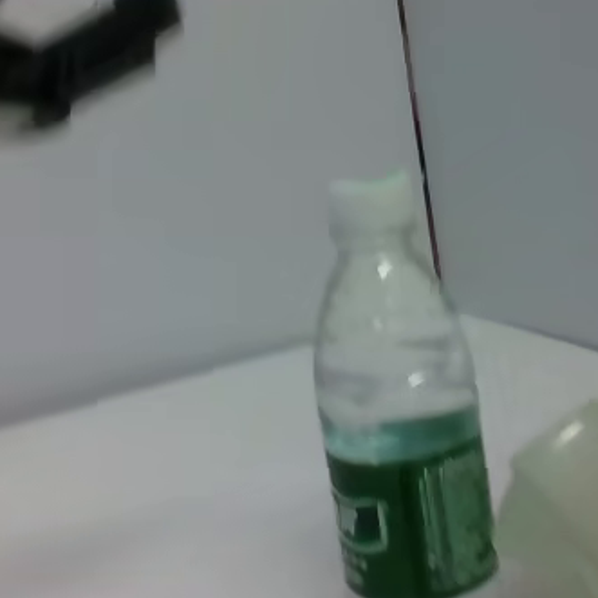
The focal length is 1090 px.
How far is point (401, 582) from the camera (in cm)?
38.5
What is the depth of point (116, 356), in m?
0.811
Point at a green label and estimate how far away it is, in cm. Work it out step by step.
Location: (414, 519)
Opposite edges: (341, 534), (490, 516)
Size in the image = √((490 − 341)² + (534 − 516)²) = 150 px
Actual size ≈ 5.4 cm
Distance = focal length × actual size / size in the image = 1090 × 5.4 / 150 = 39.2 cm
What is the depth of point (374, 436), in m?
0.382
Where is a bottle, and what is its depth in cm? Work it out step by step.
Location: (394, 365)
Opposite edges: (323, 424), (476, 402)
Size in the image = √((476 − 323)² + (424 − 402)²) = 155 px
Actual size ≈ 5.6 cm
Distance = focal length × actual size / size in the image = 1090 × 5.6 / 155 = 39.4 cm
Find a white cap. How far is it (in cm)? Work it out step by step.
Location: (362, 206)
Opposite edges: (330, 211), (412, 198)
Size in the image = √((412 − 330)² + (211 − 198)²) = 83 px
Actual size ≈ 2.9 cm
Distance = focal length × actual size / size in the image = 1090 × 2.9 / 83 = 38.1 cm
